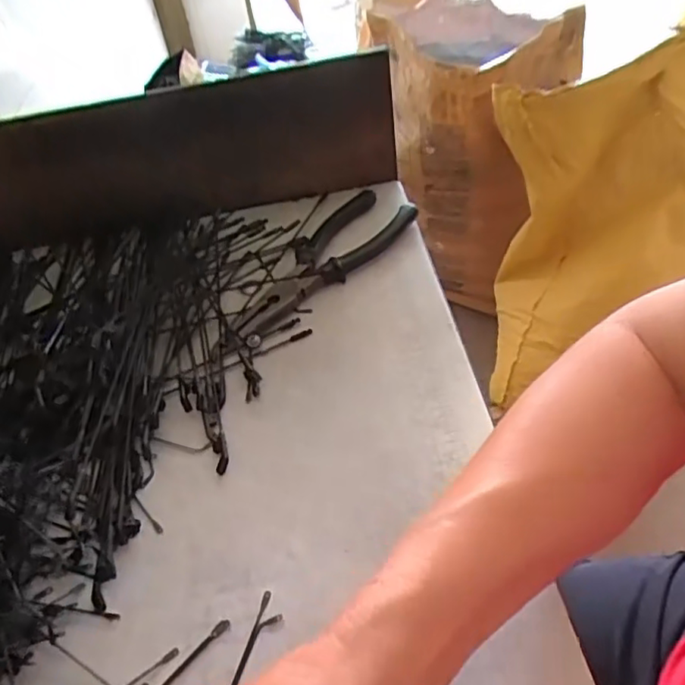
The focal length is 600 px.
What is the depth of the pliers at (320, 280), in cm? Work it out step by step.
Edges: (236, 335), (416, 207)
Actual span parallel to the image plane ≈ 17.0 cm
Span in pixels = √((416 − 236)² + (335 − 207)²) = 221 px
Depth = focal length × actual span / span in pixels = 600 × 17.0 / 221 = 46.2 cm
